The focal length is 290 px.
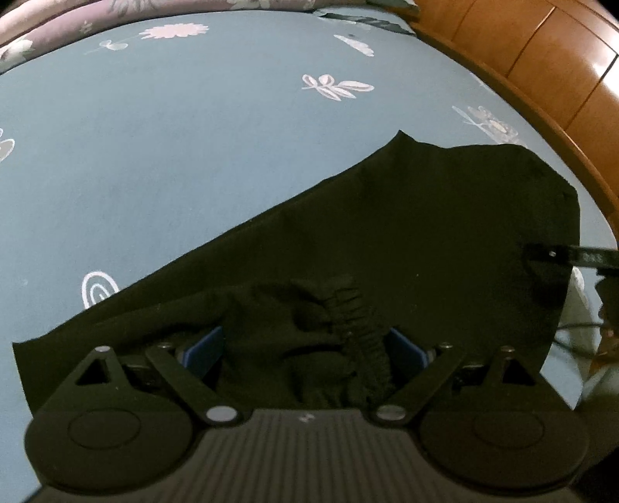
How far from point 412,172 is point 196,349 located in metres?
0.25

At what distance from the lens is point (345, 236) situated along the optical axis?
20.0 cm

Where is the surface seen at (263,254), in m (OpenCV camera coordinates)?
(-0.027, -0.003, 0.179)

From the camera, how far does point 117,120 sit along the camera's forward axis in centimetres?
22.9

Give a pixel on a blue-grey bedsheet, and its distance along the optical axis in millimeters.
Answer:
(201, 155), 223 millimeters

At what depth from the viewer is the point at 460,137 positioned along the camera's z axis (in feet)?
1.20

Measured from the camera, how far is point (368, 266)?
0.19 m

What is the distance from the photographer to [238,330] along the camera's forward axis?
14.5 cm

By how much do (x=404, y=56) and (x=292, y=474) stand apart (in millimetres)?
803

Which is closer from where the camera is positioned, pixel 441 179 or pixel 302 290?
pixel 302 290

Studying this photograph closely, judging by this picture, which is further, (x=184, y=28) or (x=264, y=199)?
(x=184, y=28)

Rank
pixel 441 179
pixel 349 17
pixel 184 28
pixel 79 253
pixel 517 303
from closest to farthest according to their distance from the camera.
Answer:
pixel 79 253
pixel 517 303
pixel 441 179
pixel 184 28
pixel 349 17

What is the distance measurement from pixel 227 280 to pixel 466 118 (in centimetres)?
51.8

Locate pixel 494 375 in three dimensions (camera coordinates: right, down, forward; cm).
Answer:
(5.9, 3.6, 7.0)

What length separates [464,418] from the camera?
0.05 meters

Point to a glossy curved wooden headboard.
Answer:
(549,66)

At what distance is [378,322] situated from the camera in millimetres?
168

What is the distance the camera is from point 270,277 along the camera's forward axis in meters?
0.17

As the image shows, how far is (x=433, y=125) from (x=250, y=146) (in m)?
0.28
